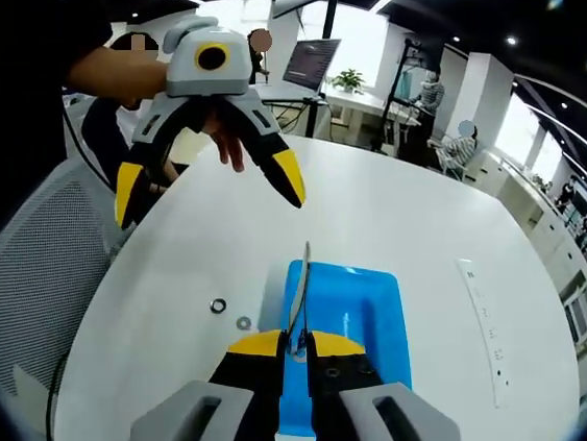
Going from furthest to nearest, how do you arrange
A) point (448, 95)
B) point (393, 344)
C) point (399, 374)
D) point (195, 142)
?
point (448, 95), point (195, 142), point (393, 344), point (399, 374)

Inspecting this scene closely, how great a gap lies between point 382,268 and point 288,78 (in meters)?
0.896

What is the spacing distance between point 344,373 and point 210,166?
48.0 cm

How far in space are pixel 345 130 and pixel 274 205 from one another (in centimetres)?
289.9

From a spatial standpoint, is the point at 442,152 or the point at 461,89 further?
the point at 461,89

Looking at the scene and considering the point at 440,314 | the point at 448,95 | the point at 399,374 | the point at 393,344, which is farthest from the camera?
the point at 448,95

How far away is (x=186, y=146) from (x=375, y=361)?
265.0 centimetres

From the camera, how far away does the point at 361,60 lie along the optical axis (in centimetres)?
307.3

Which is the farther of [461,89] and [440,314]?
[461,89]

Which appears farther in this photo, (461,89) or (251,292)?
(461,89)

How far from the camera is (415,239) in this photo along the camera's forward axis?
0.367m

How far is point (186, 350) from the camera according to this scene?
6.97 inches

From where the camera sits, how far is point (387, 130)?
200.4 centimetres

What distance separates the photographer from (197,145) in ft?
7.457

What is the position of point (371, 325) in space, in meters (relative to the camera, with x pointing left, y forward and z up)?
(-0.091, 0.224, -0.122)

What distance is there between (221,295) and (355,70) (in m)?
3.310

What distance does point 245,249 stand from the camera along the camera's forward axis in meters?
0.295

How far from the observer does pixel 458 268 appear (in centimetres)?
32.2

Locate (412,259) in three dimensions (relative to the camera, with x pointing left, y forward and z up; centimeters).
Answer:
(-19.8, 32.5, -6.2)

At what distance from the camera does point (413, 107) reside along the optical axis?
1449mm

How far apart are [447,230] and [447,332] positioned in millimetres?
264

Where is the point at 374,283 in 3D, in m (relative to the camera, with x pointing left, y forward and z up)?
(-0.093, 0.232, -0.071)

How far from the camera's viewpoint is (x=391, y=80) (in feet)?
10.301
